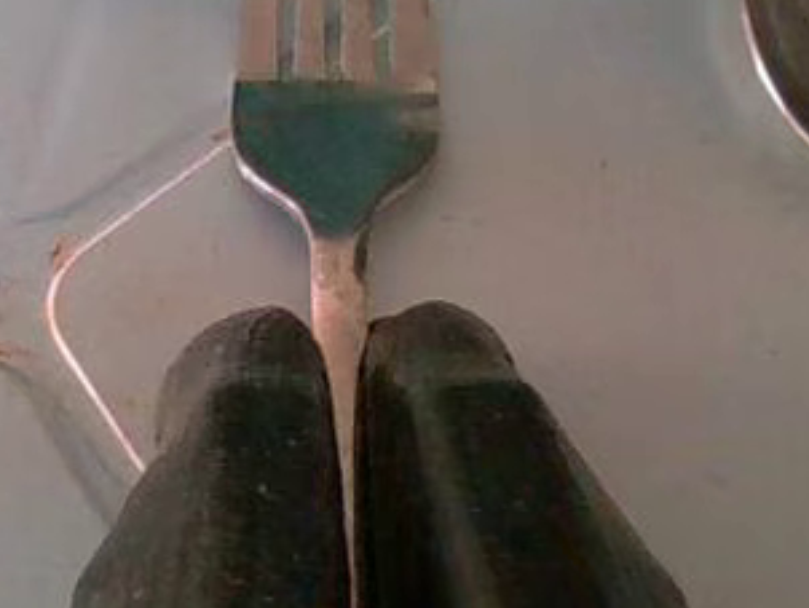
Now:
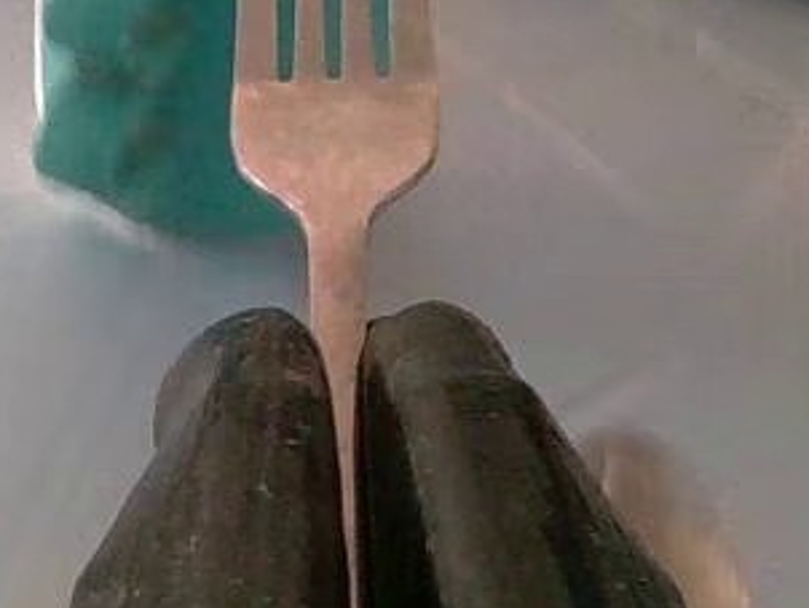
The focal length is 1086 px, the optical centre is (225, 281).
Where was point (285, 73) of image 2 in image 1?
moved
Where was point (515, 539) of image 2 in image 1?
on the gripper
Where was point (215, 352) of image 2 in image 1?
on the gripper
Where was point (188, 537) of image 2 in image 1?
on the gripper
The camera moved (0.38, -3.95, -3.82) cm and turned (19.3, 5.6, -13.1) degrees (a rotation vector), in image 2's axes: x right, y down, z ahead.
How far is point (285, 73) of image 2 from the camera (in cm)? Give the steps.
In image 1: it moved, so can't triangulate
Depth by eye ≈ 13.3 cm
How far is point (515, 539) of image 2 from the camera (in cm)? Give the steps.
In image 1: it moves with the camera, so can't triangulate
Depth by eye ≈ 6.2 cm
